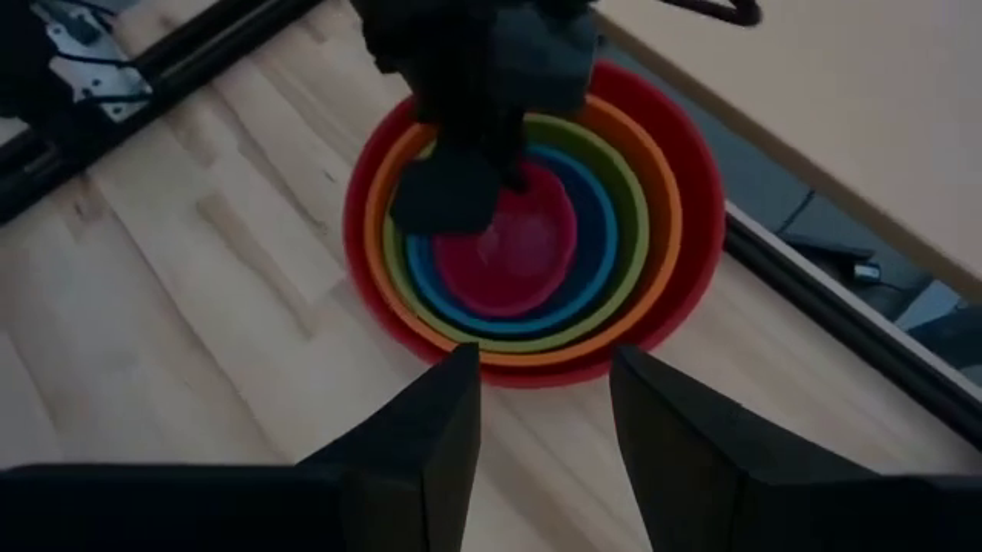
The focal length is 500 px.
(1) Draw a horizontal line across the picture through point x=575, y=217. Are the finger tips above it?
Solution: No
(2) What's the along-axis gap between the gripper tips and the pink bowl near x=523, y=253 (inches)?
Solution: 10.9 in
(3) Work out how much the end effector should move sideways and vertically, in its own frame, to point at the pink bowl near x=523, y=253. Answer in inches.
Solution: Right by 0.4 in / down by 2.5 in
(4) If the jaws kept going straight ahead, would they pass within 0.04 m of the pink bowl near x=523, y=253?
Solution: No
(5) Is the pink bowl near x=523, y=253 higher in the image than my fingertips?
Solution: Yes
